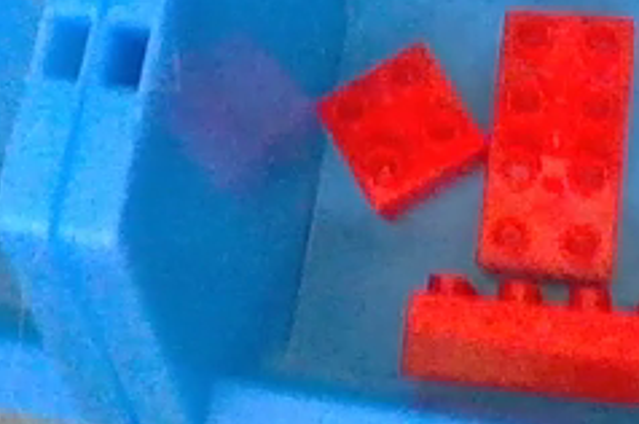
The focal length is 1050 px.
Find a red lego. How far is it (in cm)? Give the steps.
Pixel: (396, 119)
Edges: (366, 74), (438, 187)
Size in pixels = √((438 − 366)² + (187 − 74)²) = 134 px
Physical size ≈ 3.3 cm
Depth = focal length × physical size ÷ size in pixels = 1050 × 3.3 ÷ 134 = 25.9 cm
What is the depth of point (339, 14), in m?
0.279
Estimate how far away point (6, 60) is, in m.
0.300
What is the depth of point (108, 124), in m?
0.172
